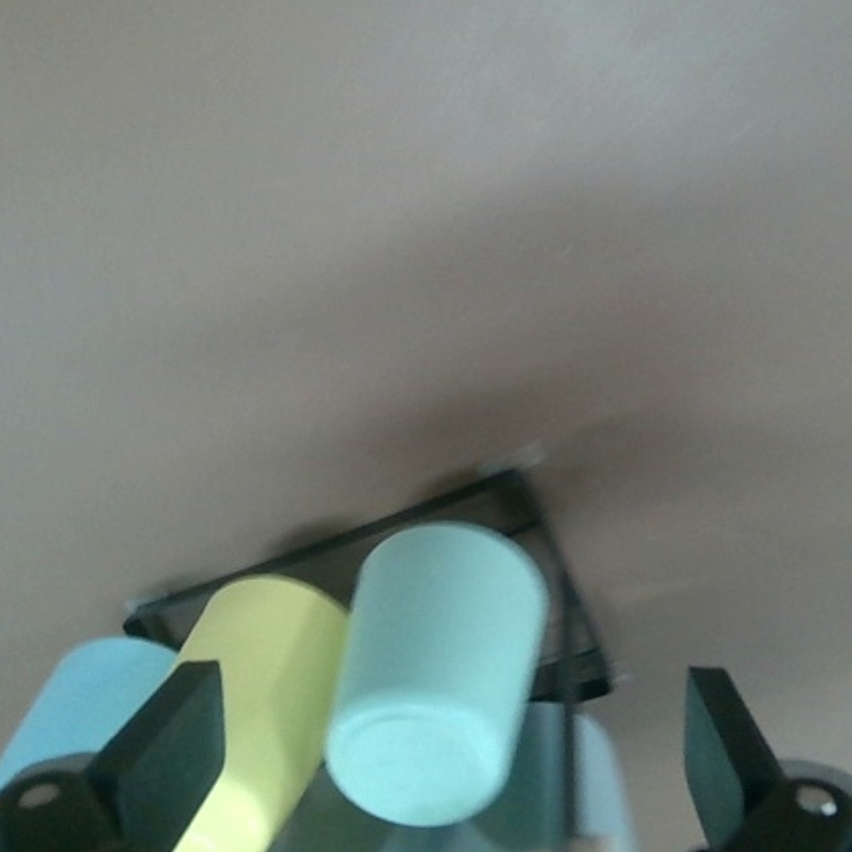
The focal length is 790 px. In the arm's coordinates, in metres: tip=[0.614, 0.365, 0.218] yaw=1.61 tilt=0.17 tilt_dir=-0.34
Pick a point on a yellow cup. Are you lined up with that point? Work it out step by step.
Yellow cup: at (265, 692)
Where the gripper would land: (514, 397)
Offset right in the picture ≈ -0.084 m
Offset up in the picture ≈ -0.073 m
Picture right, in the arm's axes = (cos(yaw), sin(yaw)) = (cos(1.61), sin(1.61)) = (-0.039, 0.999)
Picture up, in the arm's axes = (-sin(yaw), cos(yaw)) = (-0.999, -0.039)
Move = offset right × picture right + offset up × picture up = -0.084 × (-0.039, 0.999) + (-0.073) × (-0.999, -0.039) = (0.076, -0.081) m
New position = tip + move = (0.614, 0.365) + (0.076, -0.081) = (0.690, 0.284) m
Distance to move = √(0.076² + (-0.081)²) = 0.111 m
Lined up (within 0.02 m)? 0.111 ≥ 0.02, so no
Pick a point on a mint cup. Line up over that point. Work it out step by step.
Mint cup: at (438, 680)
Where the gripper would land: (514, 397)
Offset right in the picture ≈ -0.017 m
Offset up in the picture ≈ -0.049 m
Picture right, in the arm's axes = (cos(yaw), sin(yaw)) = (cos(1.61), sin(1.61)) = (-0.039, 0.999)
Picture up, in the arm's axes = (-sin(yaw), cos(yaw)) = (-0.999, -0.039)
Move = offset right × picture right + offset up × picture up = -0.017 × (-0.039, 0.999) + (-0.049) × (-0.999, -0.039) = (0.050, -0.015) m
New position = tip + move = (0.614, 0.365) + (0.050, -0.015) = (0.664, 0.350) m
Distance to move = √(0.050² + (-0.015)²) = 0.052 m
Lined up before the move (within 0.02 m)? 0.052 ≥ 0.02, so no
